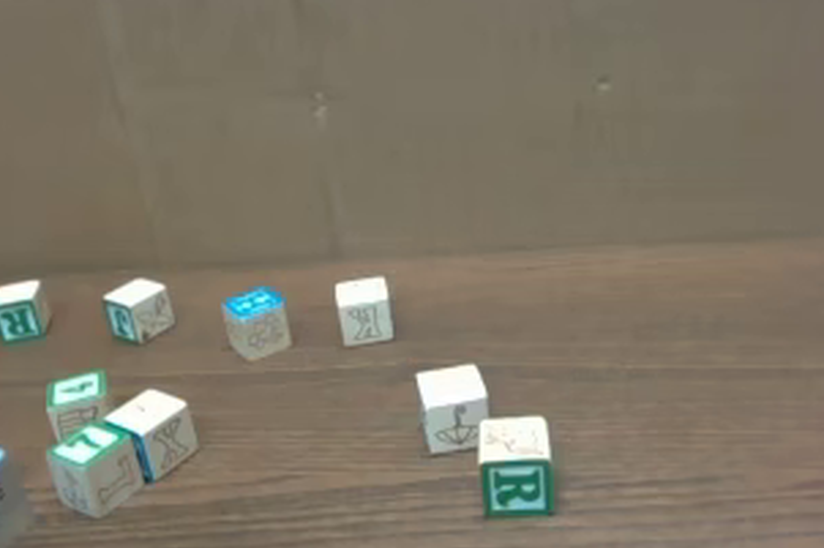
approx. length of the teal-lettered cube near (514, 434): 0.04 meters.
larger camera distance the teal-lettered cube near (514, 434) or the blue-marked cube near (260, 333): The blue-marked cube.
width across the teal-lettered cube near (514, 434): 0.03 meters.
